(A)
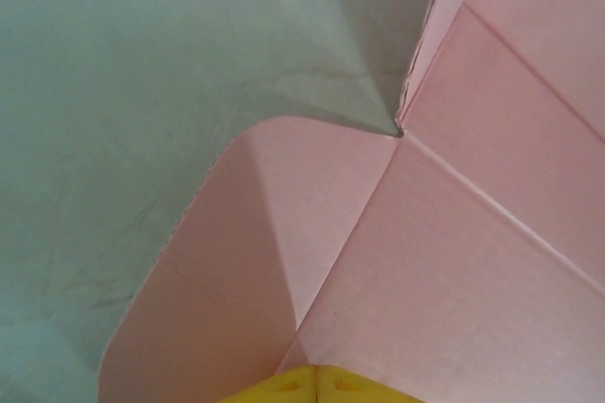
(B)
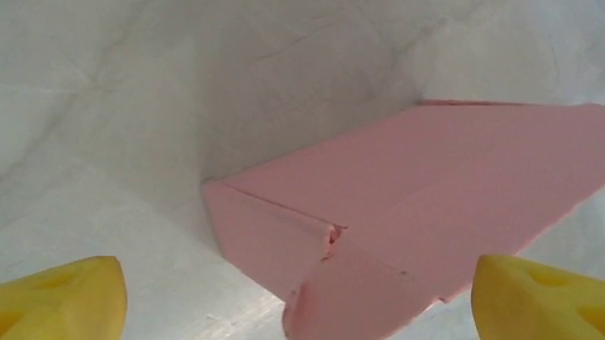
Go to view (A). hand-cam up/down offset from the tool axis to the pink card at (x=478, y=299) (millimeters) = 12 up
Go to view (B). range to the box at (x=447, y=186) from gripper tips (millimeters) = 95
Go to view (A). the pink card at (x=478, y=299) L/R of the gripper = right
